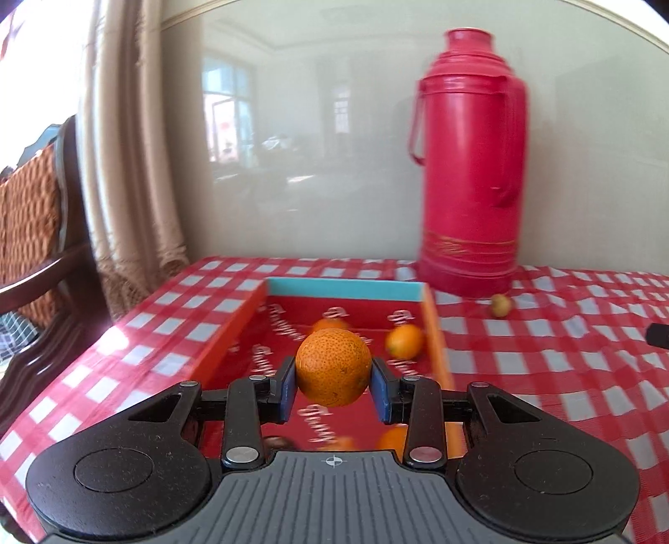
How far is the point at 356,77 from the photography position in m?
0.435

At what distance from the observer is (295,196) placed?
1.795 ft

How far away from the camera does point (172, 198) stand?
1.790 feet

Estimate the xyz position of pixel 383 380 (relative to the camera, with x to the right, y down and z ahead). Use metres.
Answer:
(0.018, 0.034, 0.112)

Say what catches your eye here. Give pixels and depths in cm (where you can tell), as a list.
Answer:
- tall red thermos flask (471,163): 32.2 cm
- red box (245,322): 28.0 cm
- held fruit (333,368): 12.3 cm
- curtain (126,147): 45.1 cm
- wooden chair (34,251)
- small yellowish fruit (501,304): 33.7 cm

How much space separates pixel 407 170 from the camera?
19.20 inches

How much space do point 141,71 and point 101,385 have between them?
547mm

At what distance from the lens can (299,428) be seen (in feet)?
0.716

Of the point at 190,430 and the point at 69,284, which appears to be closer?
the point at 190,430

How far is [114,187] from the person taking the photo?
0.448 meters

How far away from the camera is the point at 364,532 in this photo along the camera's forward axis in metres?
0.040

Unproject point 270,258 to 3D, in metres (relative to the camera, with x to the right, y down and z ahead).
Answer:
(-0.116, -0.055, 0.556)

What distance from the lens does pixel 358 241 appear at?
1.827 ft

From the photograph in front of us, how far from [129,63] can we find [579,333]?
85.5cm

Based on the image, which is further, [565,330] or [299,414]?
[565,330]

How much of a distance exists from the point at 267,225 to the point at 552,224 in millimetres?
537

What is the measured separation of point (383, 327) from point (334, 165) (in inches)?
12.37

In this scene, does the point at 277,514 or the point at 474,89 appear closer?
the point at 277,514
